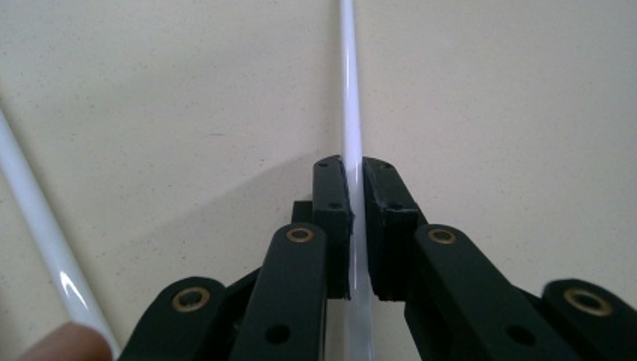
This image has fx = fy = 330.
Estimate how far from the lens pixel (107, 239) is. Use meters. Approximately 0.094 m.
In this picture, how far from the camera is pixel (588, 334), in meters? Pixel (588, 334) sits about 0.051 m away.
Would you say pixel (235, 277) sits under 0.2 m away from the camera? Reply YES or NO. YES.
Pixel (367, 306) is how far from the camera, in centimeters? Maybe 8.8 cm.
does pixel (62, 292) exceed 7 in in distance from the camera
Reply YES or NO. NO.
